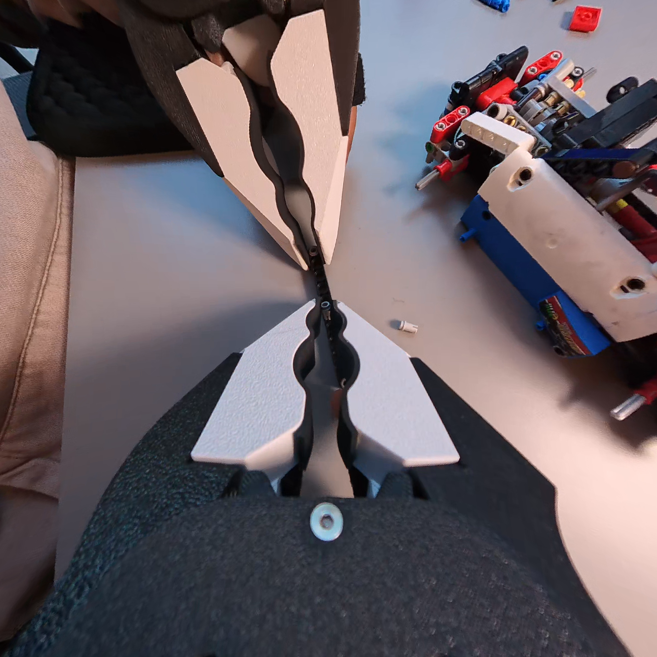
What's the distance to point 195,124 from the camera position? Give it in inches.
Looks like 4.9 inches.
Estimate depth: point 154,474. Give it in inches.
I'd say 2.4 inches.
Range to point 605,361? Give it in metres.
0.149 metres from the camera.
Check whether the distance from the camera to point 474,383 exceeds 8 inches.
no
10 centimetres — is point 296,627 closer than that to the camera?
yes
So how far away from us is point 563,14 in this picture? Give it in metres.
Depth: 0.199 metres.
